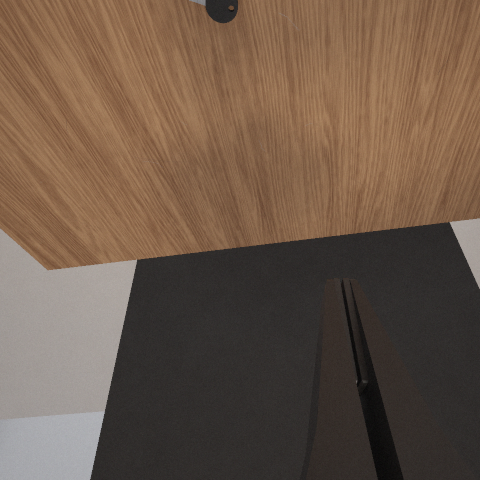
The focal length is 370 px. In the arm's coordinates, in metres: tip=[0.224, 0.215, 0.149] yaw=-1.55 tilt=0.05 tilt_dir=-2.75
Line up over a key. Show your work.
Key: pixel (220, 9)
Where the gripper would land: (286, 3)
Gap right in the picture: about -0.045 m
Gap up in the picture: about -0.002 m
Picture right, in the arm's axes = (cos(yaw), sin(yaw)) = (cos(-1.55), sin(-1.55)) = (0.021, -1.000)
Picture up, in the arm's axes = (-sin(yaw), cos(yaw)) = (1.000, 0.021)
Move = gap right * picture right + gap up * picture up = -0.045 * (0.021, -1.000) + (-0.002) * (1.000, 0.021) = (-0.003, 0.045) m
Goal = tip + move = (0.224, 0.215) + (-0.003, 0.045) = (0.221, 0.260) m
Length of the move = sqrt((-0.003)^2 + 0.045^2) = 0.045 m
Lined up before moving (within 0.02 m)? 0.045 >= 0.02, so no
